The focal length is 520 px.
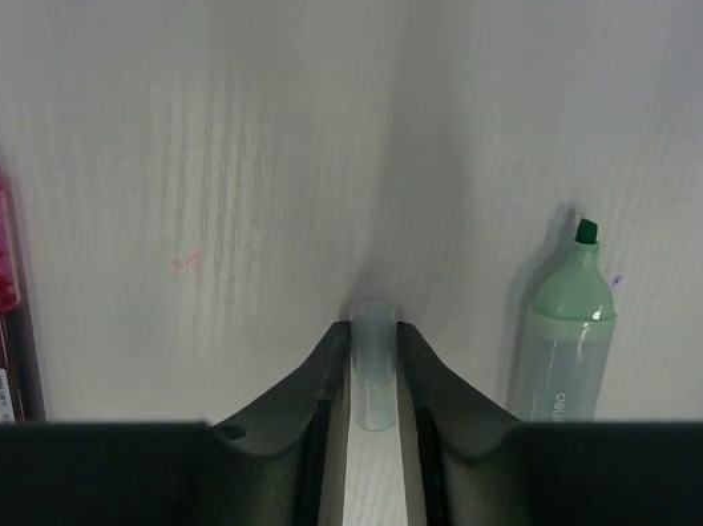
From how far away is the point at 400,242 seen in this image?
140 mm

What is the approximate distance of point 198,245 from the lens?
0.468 ft

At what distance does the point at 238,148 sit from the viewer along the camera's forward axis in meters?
0.13

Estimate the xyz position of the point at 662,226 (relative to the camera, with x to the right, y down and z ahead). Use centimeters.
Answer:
(8.4, -1.0, 13.6)

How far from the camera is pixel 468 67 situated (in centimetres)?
12.4

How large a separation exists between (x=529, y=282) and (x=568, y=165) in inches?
1.31

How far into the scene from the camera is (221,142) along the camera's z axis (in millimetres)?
133

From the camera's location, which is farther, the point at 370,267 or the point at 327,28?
the point at 370,267

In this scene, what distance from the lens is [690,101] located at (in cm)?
12.4

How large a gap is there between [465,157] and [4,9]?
0.11 metres

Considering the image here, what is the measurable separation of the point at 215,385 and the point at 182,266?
3.9cm

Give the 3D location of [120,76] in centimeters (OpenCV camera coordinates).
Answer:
(-5.6, -4.5, 12.8)

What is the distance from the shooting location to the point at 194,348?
15.4 cm

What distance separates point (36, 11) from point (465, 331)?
0.13m

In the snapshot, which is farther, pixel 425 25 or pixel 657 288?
pixel 657 288

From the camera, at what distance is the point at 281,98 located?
12.9cm

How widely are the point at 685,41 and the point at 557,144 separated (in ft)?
0.12

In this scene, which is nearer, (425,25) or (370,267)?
(425,25)

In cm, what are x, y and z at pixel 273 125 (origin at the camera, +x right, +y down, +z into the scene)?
(-1.9, -3.4, 13.1)

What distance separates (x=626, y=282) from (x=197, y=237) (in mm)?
119

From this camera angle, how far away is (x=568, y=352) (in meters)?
0.14
